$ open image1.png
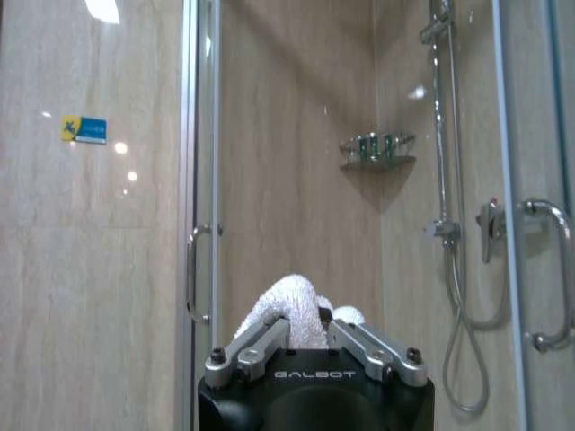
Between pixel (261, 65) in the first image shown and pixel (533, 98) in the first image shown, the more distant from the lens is pixel (261, 65) in the first image shown.
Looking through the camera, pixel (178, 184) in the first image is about 103.1 cm away.
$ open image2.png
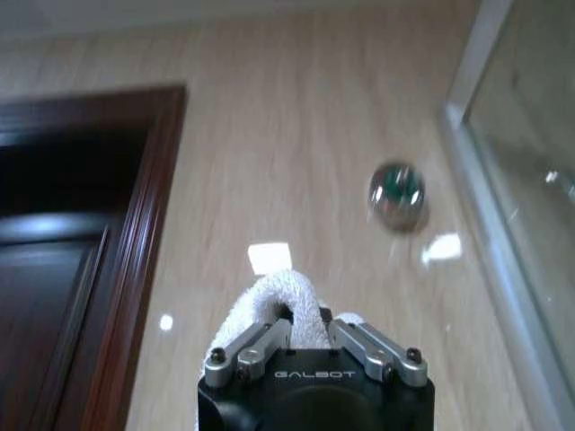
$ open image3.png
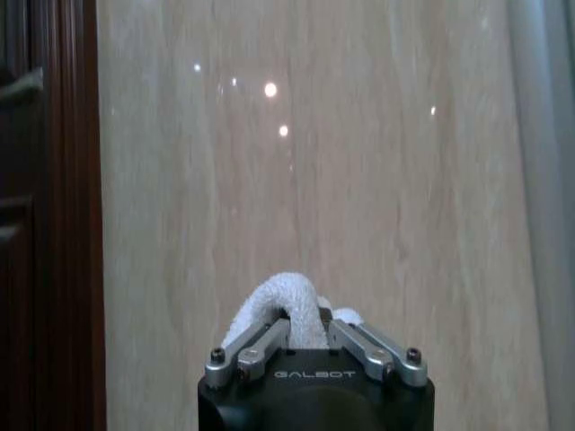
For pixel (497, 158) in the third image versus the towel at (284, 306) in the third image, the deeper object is pixel (497, 158) in the third image.
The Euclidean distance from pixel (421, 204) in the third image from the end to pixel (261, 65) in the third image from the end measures 76.0 cm.
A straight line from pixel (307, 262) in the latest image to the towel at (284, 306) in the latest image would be 16.7 cm long.
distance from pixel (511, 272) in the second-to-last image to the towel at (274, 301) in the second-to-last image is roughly 32.3 cm
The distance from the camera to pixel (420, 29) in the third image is 34.2 cm.
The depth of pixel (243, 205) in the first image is 111.5 cm.
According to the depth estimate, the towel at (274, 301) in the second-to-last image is 17.7 cm from the camera.
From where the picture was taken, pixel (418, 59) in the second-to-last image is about 52.2 cm away.
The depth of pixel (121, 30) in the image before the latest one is 63.4 cm.
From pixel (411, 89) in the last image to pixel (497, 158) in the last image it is 11.2 cm.
